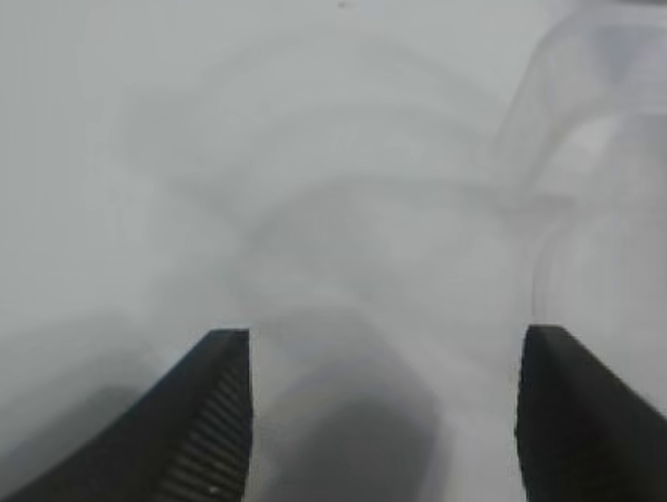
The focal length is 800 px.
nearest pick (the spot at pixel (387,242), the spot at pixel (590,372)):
the spot at pixel (590,372)
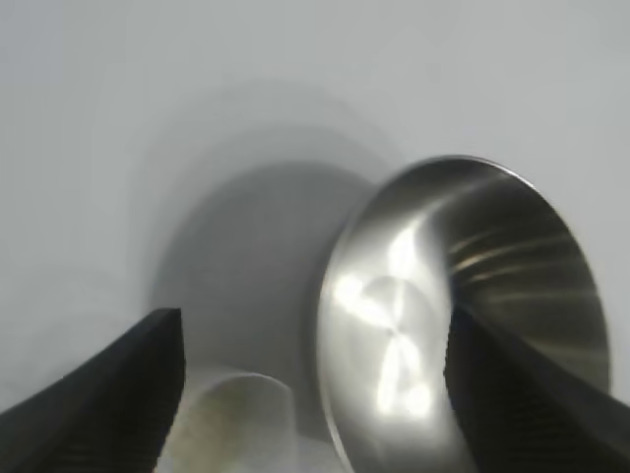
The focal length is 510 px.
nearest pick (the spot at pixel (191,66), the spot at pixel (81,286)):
the spot at pixel (81,286)
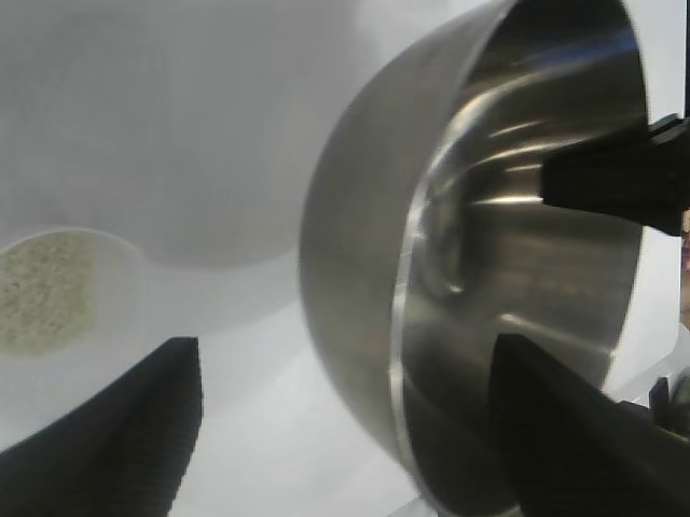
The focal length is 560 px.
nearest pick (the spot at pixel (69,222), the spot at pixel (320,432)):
the spot at pixel (69,222)
